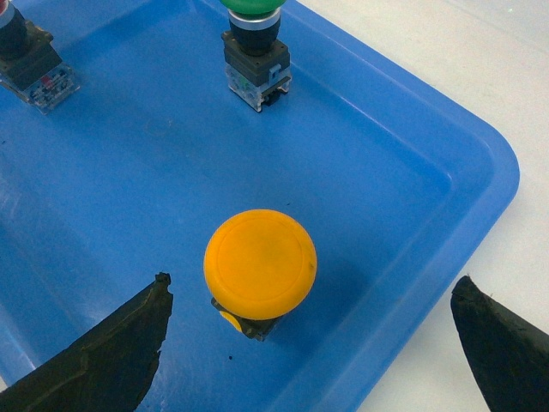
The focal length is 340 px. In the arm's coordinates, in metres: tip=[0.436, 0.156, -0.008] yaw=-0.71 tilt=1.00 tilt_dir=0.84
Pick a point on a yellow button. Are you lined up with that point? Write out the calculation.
Yellow button: at (259, 263)
Spot straight below the gripper: (306, 298)
Gap right in the picture ≈ -0.016 m
Gap up in the picture ≈ 0.010 m
Picture right, in the arm's axes = (cos(yaw), sin(yaw)) = (cos(-0.71), sin(-0.71)) = (0.758, -0.652)
Picture up, in the arm's axes = (-sin(yaw), cos(yaw)) = (0.652, 0.758)
Move = gap right × picture right + gap up × picture up = -0.016 × (0.758, -0.652) + 0.010 × (0.652, 0.758) = (-0.006, 0.018) m
Target = tip + move = (0.436, 0.156) + (-0.006, 0.018) = (0.430, 0.174) m
Distance to move = √((-0.006)² + 0.018²) = 0.019 m
Lined up (within 0.02 m)? 0.019 < 0.02, so yes
